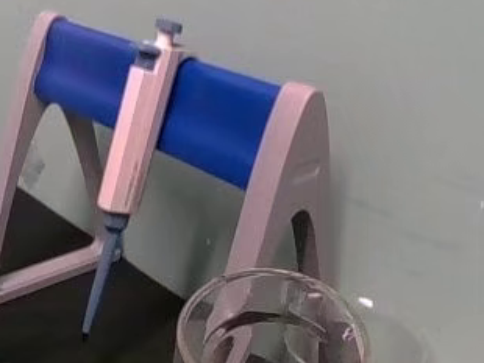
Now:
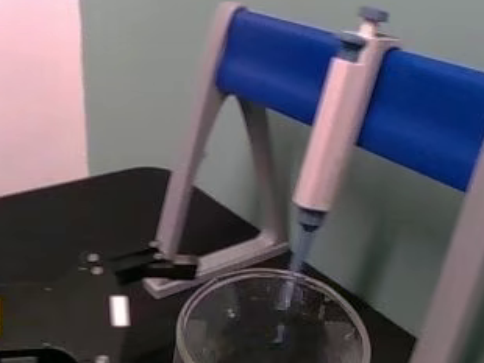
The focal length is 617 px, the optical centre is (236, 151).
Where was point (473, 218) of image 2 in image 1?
[251, 214]
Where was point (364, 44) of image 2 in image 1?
[159, 53]
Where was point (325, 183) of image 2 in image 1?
[124, 185]
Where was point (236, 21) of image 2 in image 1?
[54, 29]
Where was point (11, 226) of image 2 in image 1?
out of view
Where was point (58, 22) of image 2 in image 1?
out of view
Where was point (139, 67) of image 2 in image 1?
out of view
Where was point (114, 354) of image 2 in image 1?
out of view
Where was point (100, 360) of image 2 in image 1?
out of view
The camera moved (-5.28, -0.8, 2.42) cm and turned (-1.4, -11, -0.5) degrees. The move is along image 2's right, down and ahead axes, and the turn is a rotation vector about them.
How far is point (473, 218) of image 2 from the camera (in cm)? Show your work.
In image 1: (251, 214)
Lens distortion: small
Corrected for the turn = (251, 214) rotated by (1.4, 11, 0.5) degrees = (371, 201)
Shift in x = 371 - 473 = -102 px
Pixels from centre = 371 - 236 = 135 px
Depth = (focal length · move right - pixels from centre · move ahead) / shift = (617 · (-5.28) - 135 · 2.42) / (-102) = (-3257.76 - 326.7) / (-102) = -3584.46 / (-102) = 35.1 cm
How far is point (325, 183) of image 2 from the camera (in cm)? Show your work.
In image 1: (124, 185)
Lens distortion: small
Corrected for the turn = (124, 185) rotated by (1.4, 11, 0.5) degrees = (243, 169)
Shift in x = 243 - 325 = -82 px
Pixels from centre = 243 - 236 = 7 px
Depth = (focal length · move right - pixels from centre · move ahead) / shift = (617 · (-5.28) - 7 · 2.42) / (-82) = (-3257.76 - 16.94) / (-82) = -3274.7 / (-82) = 39.9 cm
